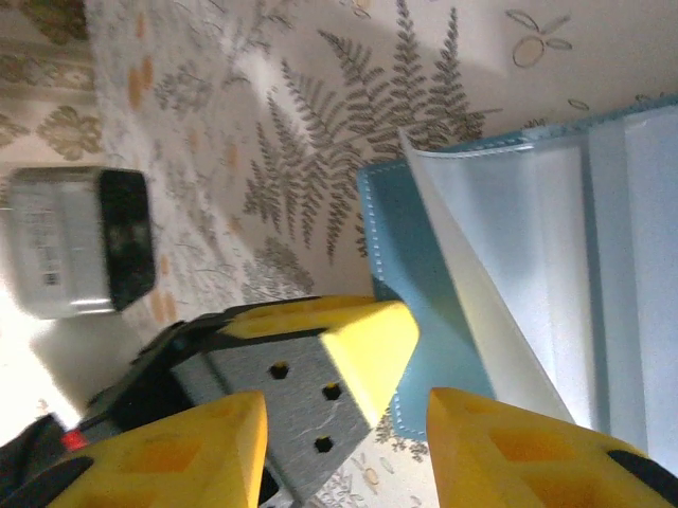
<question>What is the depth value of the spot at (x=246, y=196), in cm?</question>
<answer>roughly 24.3 cm</answer>
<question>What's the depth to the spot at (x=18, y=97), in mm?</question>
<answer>roughly 487 mm</answer>
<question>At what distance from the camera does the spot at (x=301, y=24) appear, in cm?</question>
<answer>roughly 18.6 cm</answer>
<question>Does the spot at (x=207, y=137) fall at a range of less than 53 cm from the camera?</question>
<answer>yes</answer>
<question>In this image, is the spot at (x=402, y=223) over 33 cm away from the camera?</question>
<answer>no</answer>
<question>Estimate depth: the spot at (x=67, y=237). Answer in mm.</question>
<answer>roughly 110 mm</answer>
